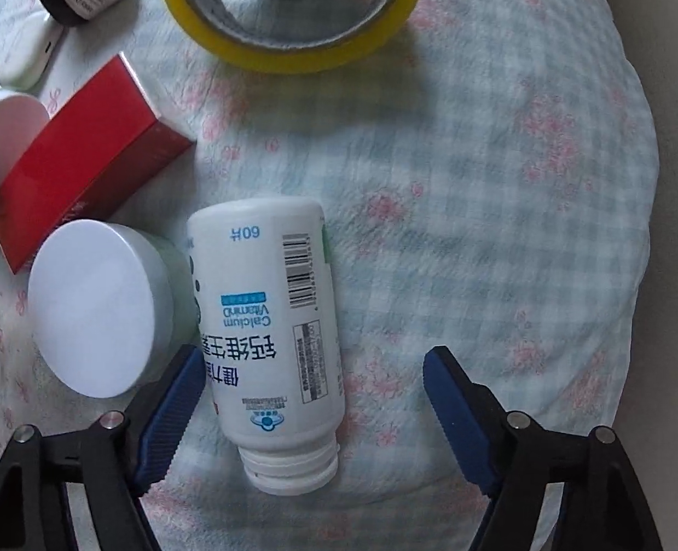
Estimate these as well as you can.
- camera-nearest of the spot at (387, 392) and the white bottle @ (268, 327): The white bottle @ (268, 327).
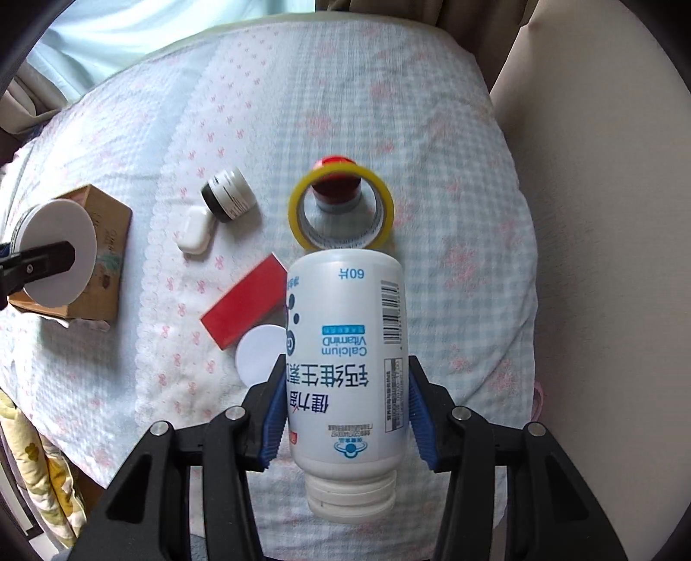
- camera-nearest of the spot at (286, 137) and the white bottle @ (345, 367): The white bottle @ (345, 367).
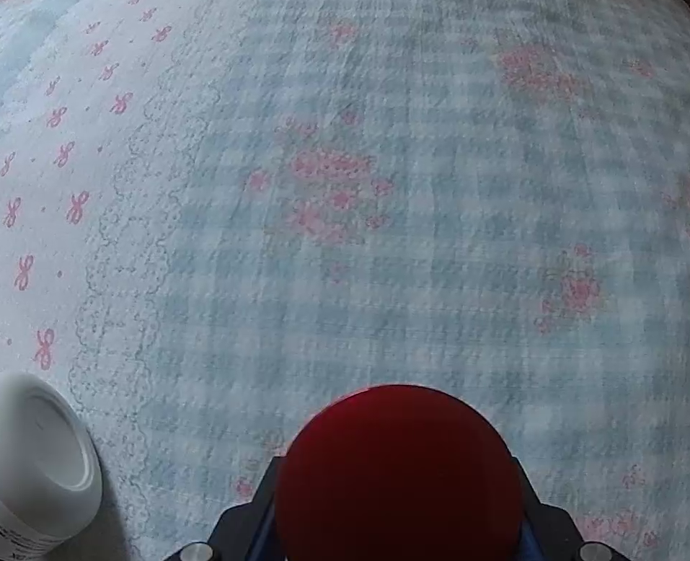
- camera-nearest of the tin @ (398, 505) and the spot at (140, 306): The tin @ (398, 505).
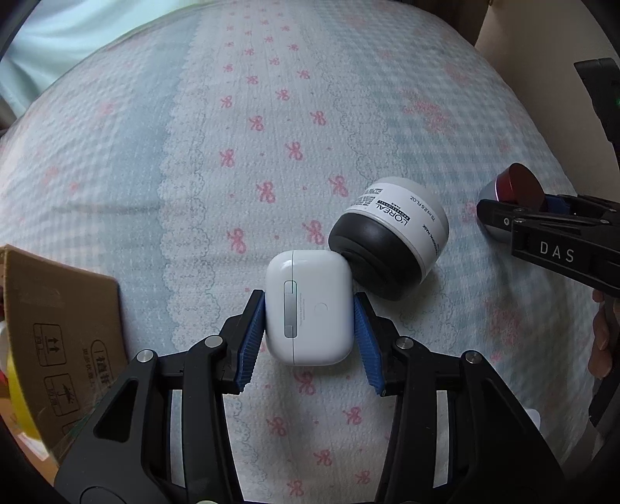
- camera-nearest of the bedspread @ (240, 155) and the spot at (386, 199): The spot at (386, 199).
